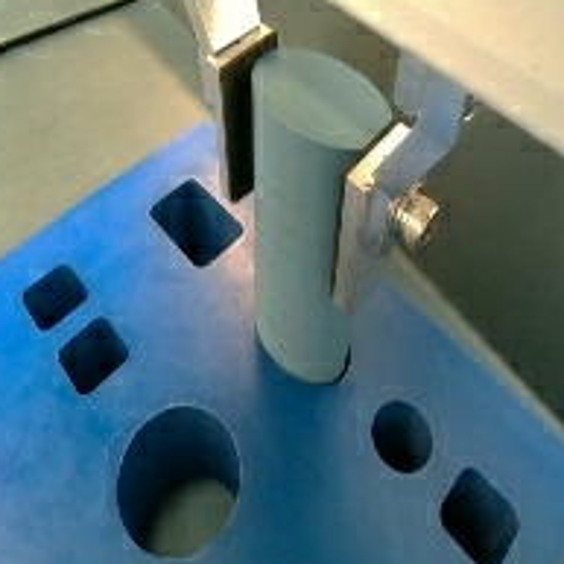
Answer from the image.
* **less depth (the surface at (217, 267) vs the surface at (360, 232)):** The surface at (360, 232)
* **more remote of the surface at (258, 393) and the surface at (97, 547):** The surface at (258, 393)
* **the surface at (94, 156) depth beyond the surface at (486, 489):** 0.164 metres
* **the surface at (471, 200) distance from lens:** 0.244 metres
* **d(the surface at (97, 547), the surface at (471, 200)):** 0.213 metres
